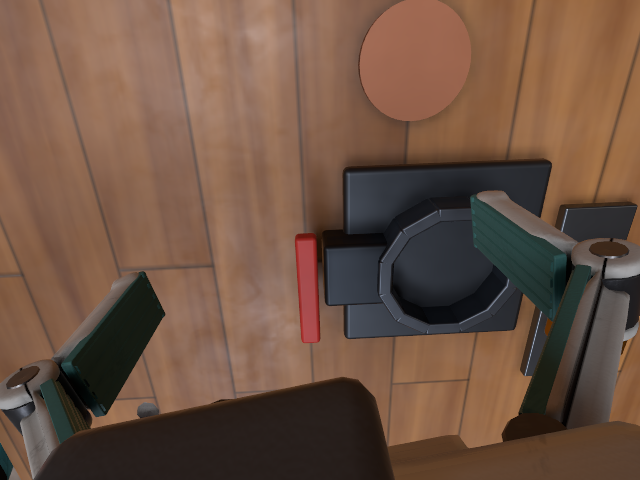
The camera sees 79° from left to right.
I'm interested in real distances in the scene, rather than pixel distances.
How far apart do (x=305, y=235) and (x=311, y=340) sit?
86 mm

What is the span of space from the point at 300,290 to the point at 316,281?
14mm

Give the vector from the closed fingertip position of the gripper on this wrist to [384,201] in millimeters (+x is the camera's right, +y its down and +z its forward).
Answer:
(54, -37, 125)

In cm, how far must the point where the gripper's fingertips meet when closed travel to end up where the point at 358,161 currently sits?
14.6

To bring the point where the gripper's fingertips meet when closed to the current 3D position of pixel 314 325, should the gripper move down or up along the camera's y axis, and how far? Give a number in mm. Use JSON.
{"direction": "down", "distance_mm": 57}

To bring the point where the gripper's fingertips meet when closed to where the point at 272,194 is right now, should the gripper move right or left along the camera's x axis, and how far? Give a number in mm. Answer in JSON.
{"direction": "left", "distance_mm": 33}

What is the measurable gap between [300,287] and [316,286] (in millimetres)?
11

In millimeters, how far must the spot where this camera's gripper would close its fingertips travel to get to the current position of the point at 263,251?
160

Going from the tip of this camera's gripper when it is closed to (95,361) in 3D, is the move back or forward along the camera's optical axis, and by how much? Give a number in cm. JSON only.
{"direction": "back", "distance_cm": 4.3}

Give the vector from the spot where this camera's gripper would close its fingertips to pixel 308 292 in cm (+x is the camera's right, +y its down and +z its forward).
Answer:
(-0.4, 3.0, 10.6)

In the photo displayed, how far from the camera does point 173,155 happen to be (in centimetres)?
29.0

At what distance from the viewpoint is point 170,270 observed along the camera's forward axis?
33.1 centimetres

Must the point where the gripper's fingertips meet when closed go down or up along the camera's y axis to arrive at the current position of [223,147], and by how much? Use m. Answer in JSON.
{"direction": "up", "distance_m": 0.077}

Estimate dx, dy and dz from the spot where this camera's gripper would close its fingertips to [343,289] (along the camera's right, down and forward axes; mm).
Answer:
(23, 31, 132)

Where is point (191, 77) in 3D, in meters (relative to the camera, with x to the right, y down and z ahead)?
(-0.089, -0.113, 0.268)

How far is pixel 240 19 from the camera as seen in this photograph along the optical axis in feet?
0.835

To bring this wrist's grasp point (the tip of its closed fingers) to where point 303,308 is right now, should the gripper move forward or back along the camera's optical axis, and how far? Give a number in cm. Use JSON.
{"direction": "forward", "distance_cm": 11.2}

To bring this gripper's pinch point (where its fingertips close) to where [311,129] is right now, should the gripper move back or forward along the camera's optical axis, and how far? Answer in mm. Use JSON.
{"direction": "forward", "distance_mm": 114}

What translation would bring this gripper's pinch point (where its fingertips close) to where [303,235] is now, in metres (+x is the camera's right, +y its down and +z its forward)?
(-0.007, -0.011, 0.093)

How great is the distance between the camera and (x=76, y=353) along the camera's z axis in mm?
123
